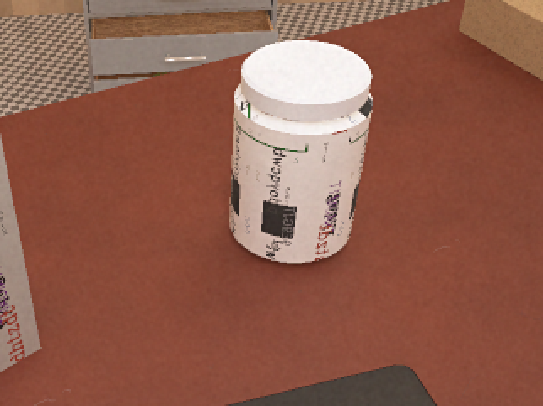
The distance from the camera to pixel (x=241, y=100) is nineteen inches.
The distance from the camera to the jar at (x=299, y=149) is nineteen inches.
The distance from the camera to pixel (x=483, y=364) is nineteen inches.
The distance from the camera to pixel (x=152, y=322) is nineteen inches.
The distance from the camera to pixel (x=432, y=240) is twenty-two inches.
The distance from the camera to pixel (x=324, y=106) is eighteen inches.
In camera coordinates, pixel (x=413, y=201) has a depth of twenty-four inches.
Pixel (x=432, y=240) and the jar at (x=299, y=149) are six inches apart.
